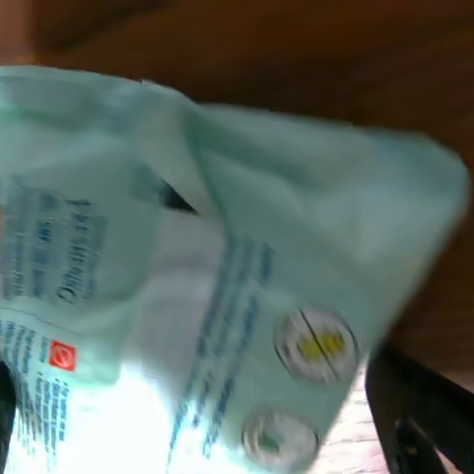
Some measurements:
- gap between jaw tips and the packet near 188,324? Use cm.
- 2.5 cm away.
